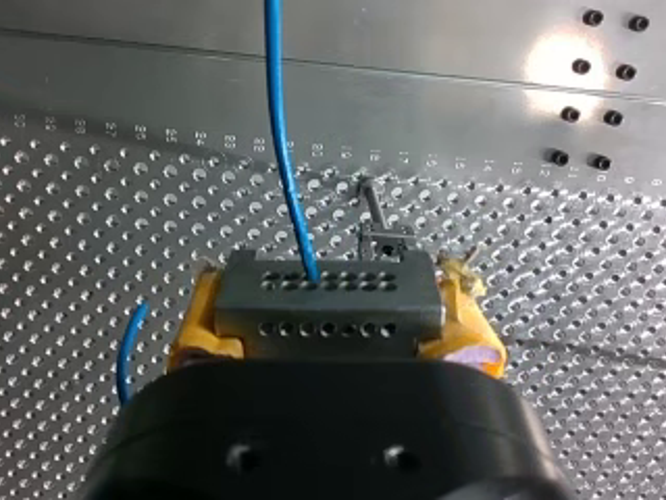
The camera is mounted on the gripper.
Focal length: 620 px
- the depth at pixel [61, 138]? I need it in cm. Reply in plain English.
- In this image, the depth of pixel [61, 138] is roughly 42.2 cm.
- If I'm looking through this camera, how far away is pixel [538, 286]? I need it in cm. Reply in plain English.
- The depth of pixel [538, 286] is 47.1 cm.
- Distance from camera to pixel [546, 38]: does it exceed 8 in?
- Yes.
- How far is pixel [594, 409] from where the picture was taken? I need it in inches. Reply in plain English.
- The range from the camera to pixel [594, 409] is 20.2 in.
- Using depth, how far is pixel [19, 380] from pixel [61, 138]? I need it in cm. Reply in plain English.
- Pixel [61, 138] lies at a distance from pixel [19, 380] of about 20.0 cm.
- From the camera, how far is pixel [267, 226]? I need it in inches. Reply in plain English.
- Pixel [267, 226] appears at a camera distance of 17.7 in.
